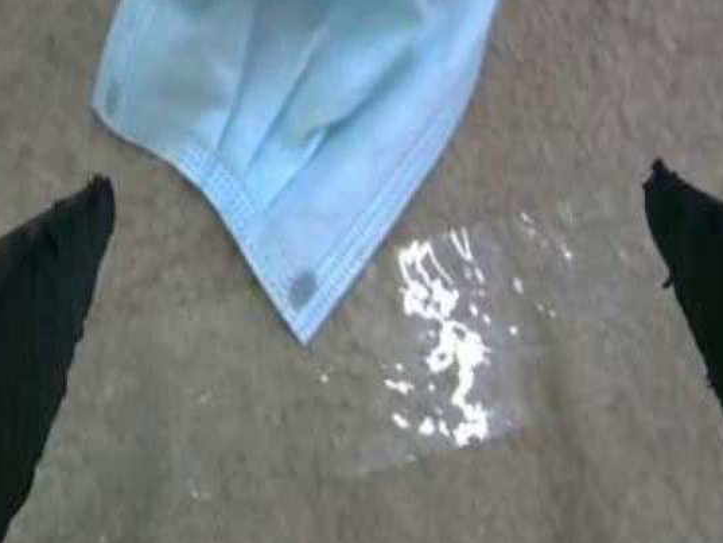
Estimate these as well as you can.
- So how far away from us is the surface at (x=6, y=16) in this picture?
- Approx. 19.5 cm.
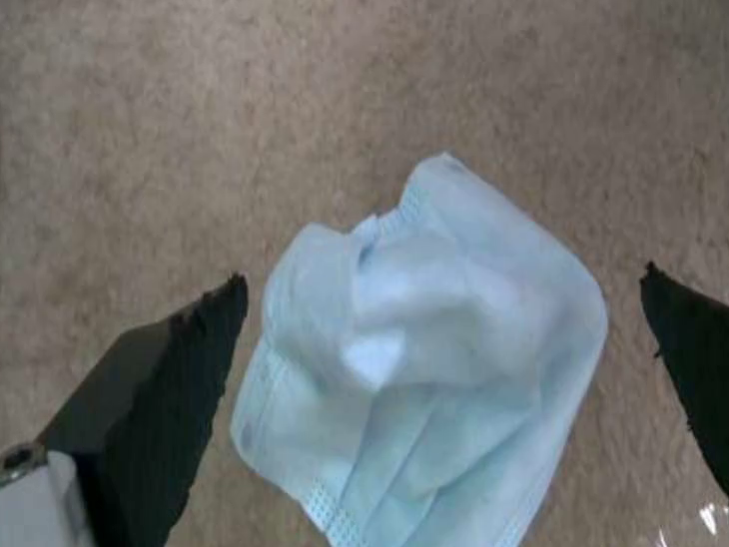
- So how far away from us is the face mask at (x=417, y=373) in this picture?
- Approx. 12.2 cm.
